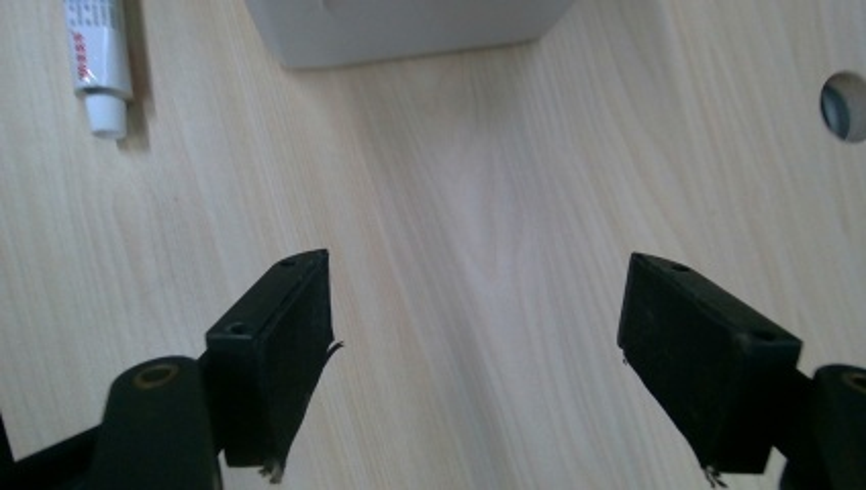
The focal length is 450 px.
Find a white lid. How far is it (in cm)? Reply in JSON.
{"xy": [107, 107], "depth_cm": 19.7}
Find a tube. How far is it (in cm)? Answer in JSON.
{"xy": [90, 70], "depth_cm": 19.3}
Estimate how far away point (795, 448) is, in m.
0.06
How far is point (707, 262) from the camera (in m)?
0.27
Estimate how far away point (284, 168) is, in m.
0.23
